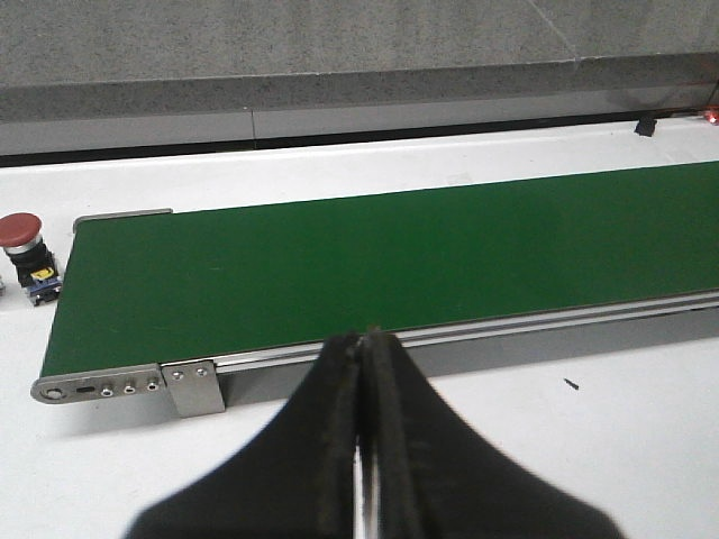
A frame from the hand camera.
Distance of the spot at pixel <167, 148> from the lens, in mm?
About 641 mm.

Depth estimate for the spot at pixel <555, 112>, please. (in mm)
I'd say 694 mm.

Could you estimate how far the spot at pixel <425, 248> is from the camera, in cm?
The camera is 45.6 cm from the spot at pixel <425, 248>.

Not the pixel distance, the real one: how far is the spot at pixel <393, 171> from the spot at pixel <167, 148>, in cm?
Approximately 26.1 cm.

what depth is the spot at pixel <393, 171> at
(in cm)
About 63.3 cm.

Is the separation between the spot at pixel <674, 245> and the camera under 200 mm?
no

